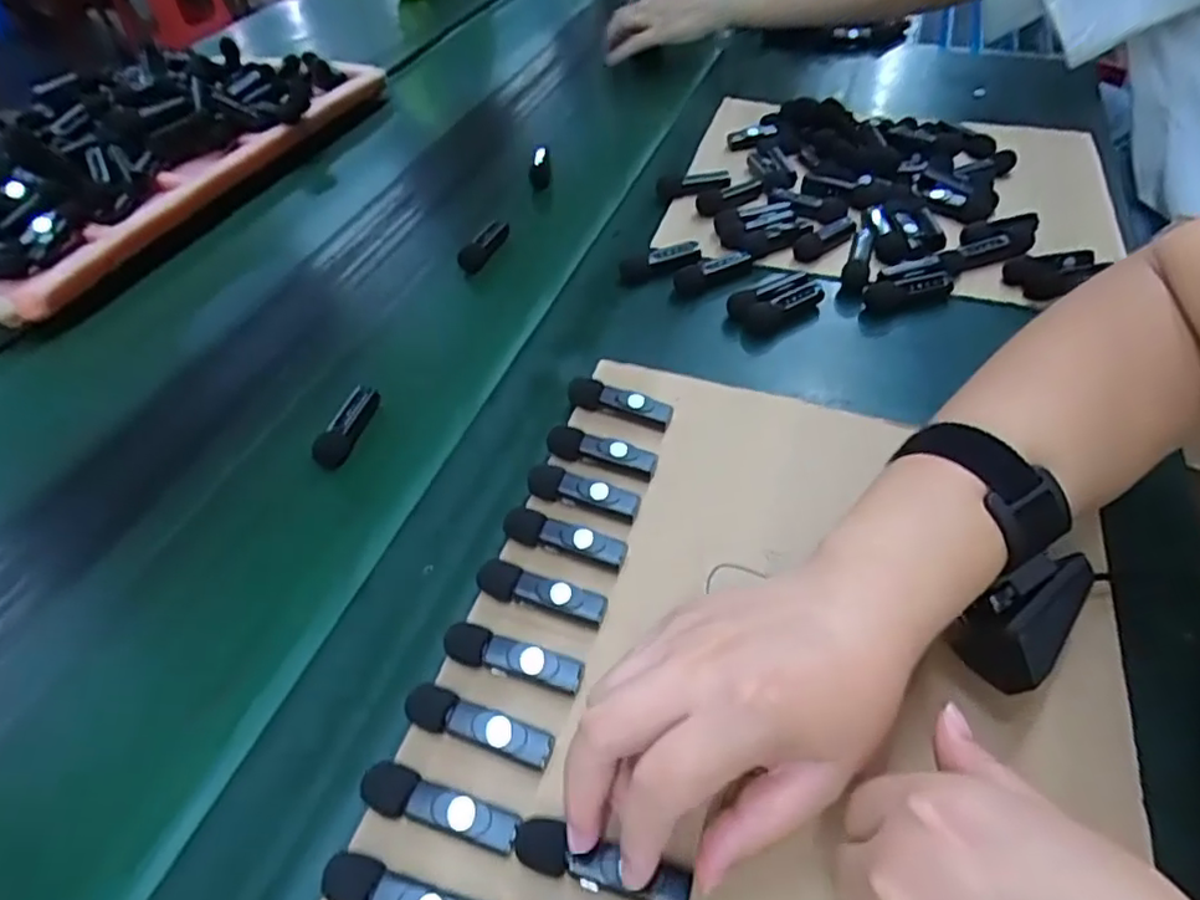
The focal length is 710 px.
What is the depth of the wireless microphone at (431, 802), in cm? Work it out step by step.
Edge pixels: (361, 780), (517, 831)
True size across the line of sight: about 6.5 cm
Apparent size = sqrt((517 - 361)^2 + (831 - 780)^2) = 164 px
Distance from the camera = focal length * true size / apparent size = 710 * 6.5 / 164 = 28.1 cm
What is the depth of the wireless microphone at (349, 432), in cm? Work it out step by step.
Edge pixels: (373, 388), (319, 466)
True size across the line of sight: about 6.1 cm
Apparent size = sqrt((373 - 319)^2 + (466 - 388)^2) = 95 px
Distance from the camera = focal length * true size / apparent size = 710 * 6.1 / 95 = 45.6 cm
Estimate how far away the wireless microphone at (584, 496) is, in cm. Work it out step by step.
Edge pixels: (528, 476), (639, 507)
True size across the line of sight: about 6.3 cm
Apparent size = sqrt((639 - 528)^2 + (507 - 476)^2) = 115 px
Distance from the camera = focal length * true size / apparent size = 710 * 6.3 / 115 = 38.9 cm
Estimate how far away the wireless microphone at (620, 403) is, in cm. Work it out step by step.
Edge pixels: (567, 389), (672, 415)
True size across the line of sight: about 6.7 cm
Apparent size = sqrt((672 - 567)^2 + (415 - 389)^2) = 108 px
Distance from the camera = focal length * true size / apparent size = 710 * 6.7 / 108 = 44.0 cm
